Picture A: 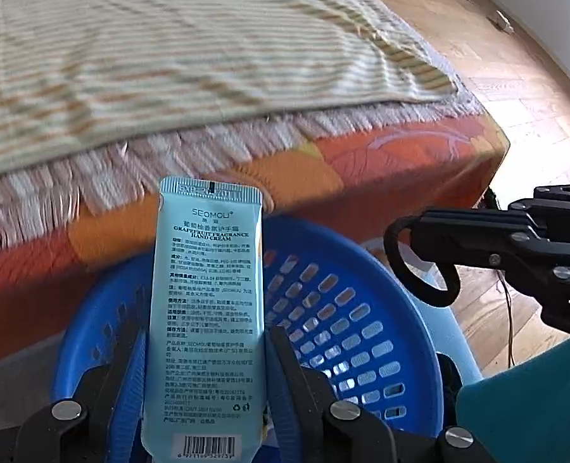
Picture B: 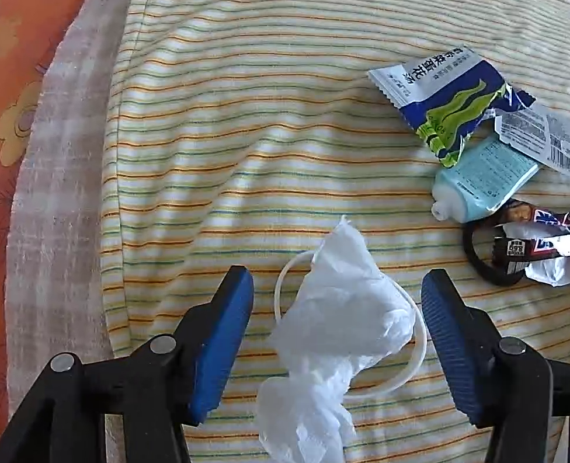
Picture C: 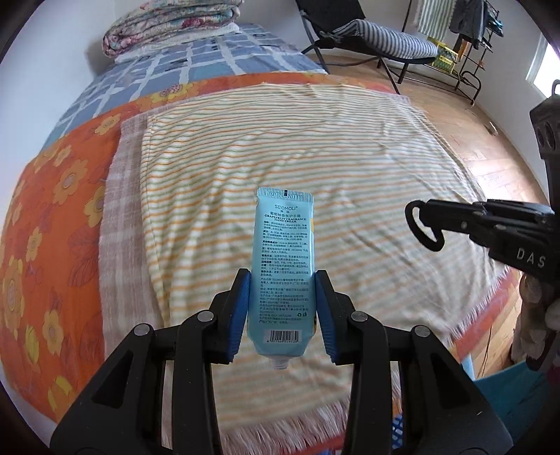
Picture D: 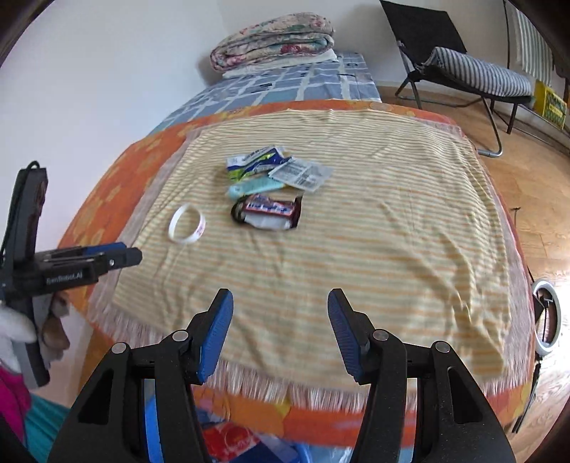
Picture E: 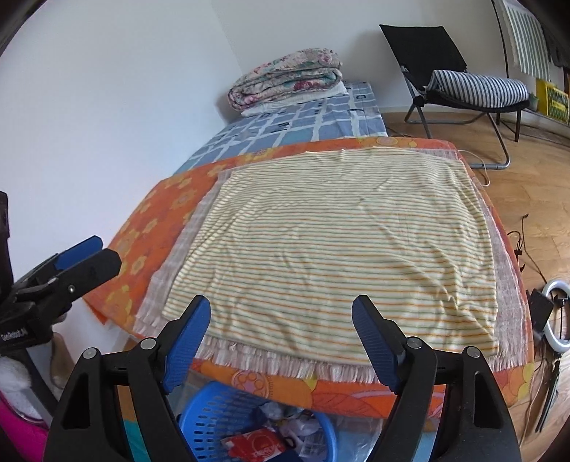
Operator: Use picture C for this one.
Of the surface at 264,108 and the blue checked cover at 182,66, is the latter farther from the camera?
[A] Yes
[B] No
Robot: [A]
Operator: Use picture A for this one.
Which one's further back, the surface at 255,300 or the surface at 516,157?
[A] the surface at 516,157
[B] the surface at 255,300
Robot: [A]
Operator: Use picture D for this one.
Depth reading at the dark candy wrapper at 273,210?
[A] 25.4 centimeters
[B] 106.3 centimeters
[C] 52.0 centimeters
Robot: [A]
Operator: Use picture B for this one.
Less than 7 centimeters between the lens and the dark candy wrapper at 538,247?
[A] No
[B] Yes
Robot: [A]
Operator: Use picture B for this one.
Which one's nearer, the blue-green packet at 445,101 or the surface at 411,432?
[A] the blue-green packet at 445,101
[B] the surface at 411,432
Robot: [B]
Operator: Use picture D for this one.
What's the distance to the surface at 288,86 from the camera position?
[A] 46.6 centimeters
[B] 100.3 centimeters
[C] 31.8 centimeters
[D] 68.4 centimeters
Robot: [D]
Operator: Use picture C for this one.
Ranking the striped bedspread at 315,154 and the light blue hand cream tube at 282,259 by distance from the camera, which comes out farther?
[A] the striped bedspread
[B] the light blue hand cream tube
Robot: [A]
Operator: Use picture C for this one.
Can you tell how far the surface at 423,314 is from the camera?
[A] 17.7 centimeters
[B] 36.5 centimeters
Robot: [A]
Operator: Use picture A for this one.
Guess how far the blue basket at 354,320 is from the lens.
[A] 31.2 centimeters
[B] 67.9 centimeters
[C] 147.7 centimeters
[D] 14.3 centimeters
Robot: [A]
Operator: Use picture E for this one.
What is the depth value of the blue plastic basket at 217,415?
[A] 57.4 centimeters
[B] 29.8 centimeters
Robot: [B]
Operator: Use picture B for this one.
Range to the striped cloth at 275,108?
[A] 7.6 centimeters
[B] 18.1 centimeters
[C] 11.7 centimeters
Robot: [B]
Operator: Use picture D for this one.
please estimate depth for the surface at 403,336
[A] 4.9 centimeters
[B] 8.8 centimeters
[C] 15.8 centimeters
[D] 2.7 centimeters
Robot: [C]
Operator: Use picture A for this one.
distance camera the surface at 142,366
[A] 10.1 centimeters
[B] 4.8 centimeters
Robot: [A]
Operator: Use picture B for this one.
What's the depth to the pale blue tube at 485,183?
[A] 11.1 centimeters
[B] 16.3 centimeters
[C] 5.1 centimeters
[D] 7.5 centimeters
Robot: [B]
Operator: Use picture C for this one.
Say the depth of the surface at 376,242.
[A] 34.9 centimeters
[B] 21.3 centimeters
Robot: [B]
